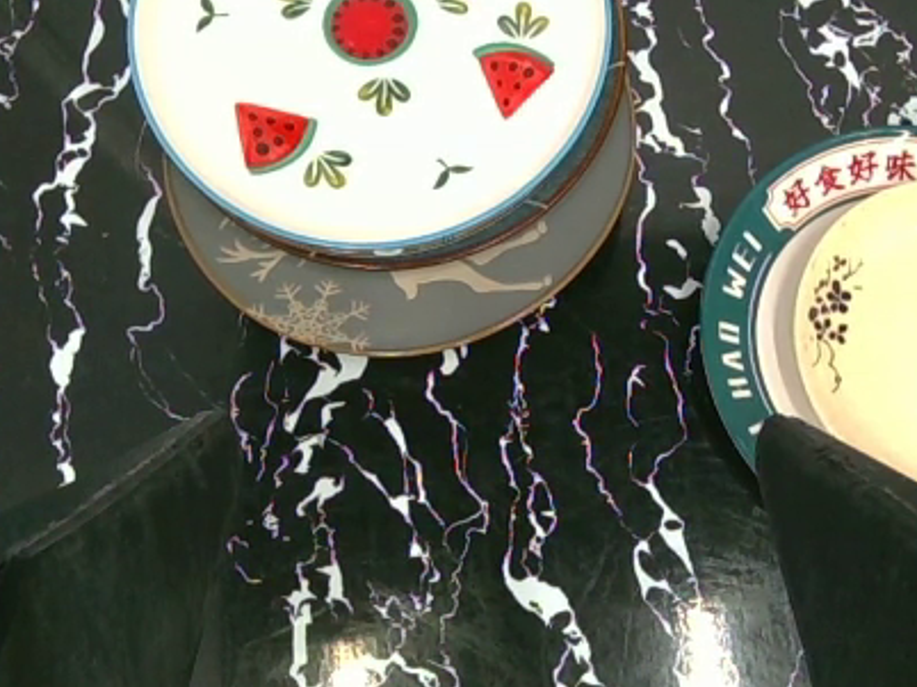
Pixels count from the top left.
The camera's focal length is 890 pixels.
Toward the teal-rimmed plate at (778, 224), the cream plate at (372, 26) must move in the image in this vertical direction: down.
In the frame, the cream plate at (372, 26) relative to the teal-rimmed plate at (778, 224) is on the left.
